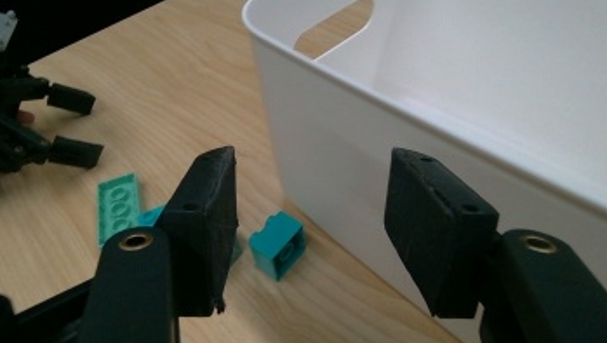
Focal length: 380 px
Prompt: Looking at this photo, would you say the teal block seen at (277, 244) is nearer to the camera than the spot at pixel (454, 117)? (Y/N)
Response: Y

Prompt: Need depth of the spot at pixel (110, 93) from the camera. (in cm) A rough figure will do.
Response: 40 centimetres

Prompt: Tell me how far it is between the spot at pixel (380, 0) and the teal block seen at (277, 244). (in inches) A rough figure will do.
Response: 7 inches

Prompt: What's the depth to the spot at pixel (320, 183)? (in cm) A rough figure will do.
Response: 22 centimetres

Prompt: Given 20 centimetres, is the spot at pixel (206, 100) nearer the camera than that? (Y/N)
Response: N

